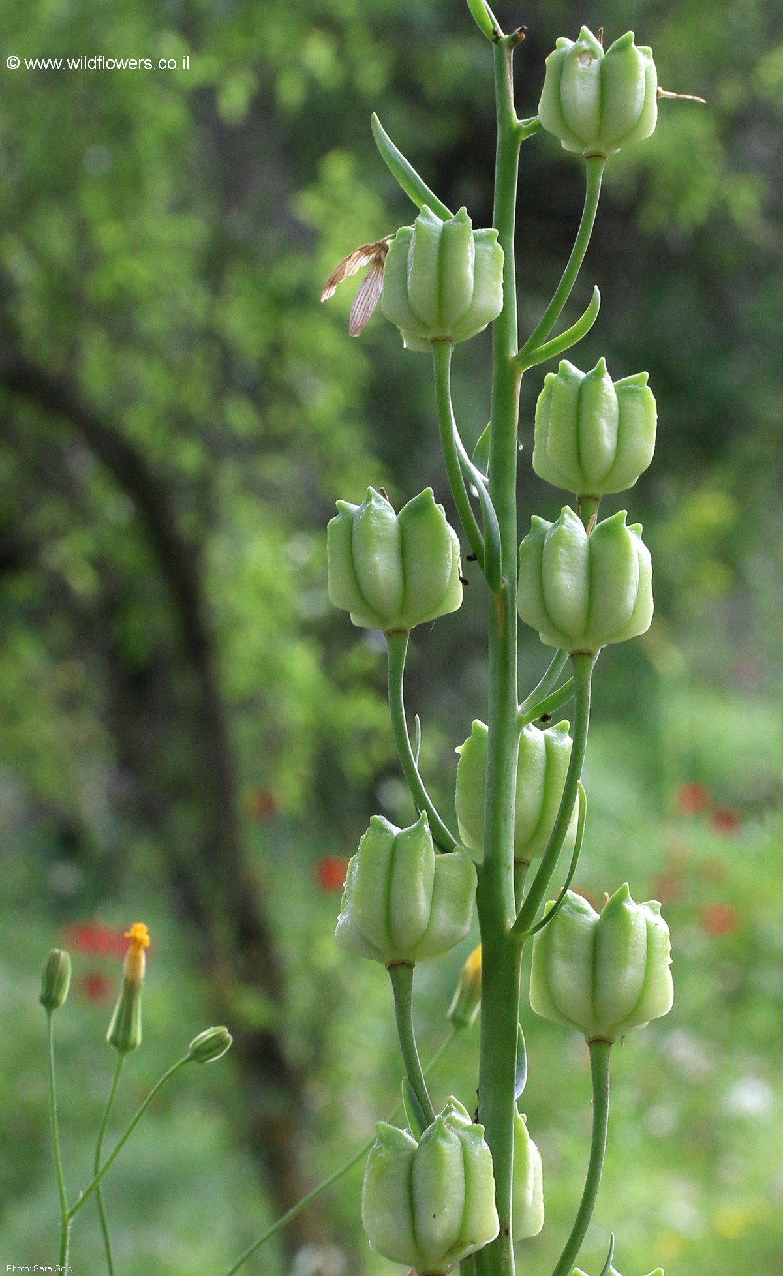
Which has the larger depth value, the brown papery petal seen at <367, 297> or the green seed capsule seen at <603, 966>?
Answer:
The brown papery petal
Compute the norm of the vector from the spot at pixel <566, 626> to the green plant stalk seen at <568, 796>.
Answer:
0.9 inches
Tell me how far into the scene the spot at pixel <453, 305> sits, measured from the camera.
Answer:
10.4 inches
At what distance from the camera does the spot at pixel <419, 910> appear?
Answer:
9.9 inches
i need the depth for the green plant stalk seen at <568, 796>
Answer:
10.1 inches
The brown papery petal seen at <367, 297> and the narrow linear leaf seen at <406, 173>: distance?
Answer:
1.0 inches
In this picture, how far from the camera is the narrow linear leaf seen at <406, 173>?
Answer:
11.0 inches
